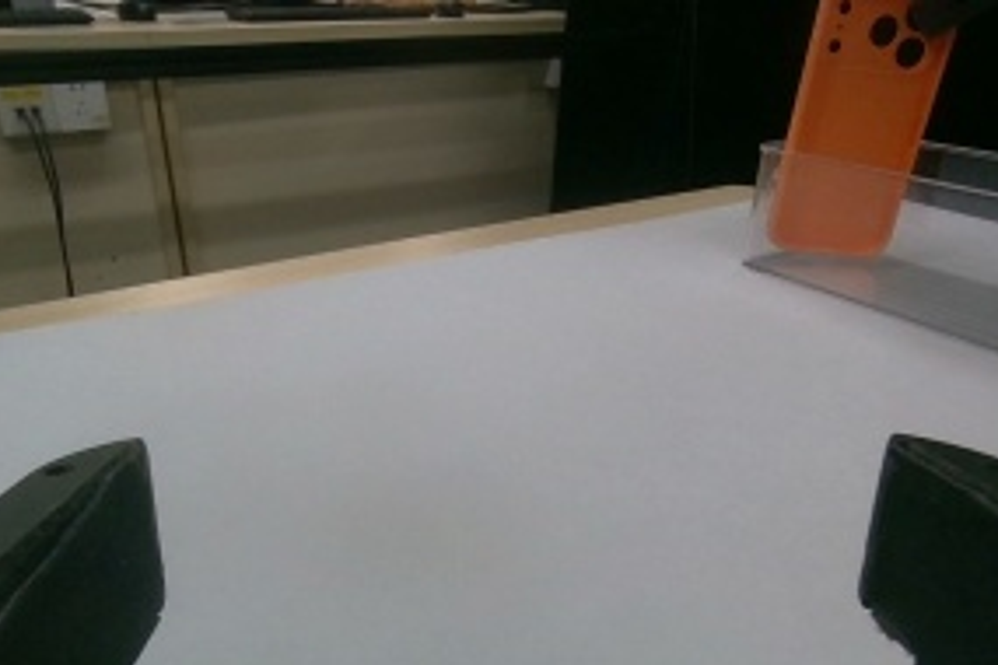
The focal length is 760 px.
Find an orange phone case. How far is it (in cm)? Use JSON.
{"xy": [873, 64], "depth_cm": 42.6}
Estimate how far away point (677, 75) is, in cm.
132.6
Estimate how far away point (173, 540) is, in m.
0.243
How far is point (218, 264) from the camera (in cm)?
154.0
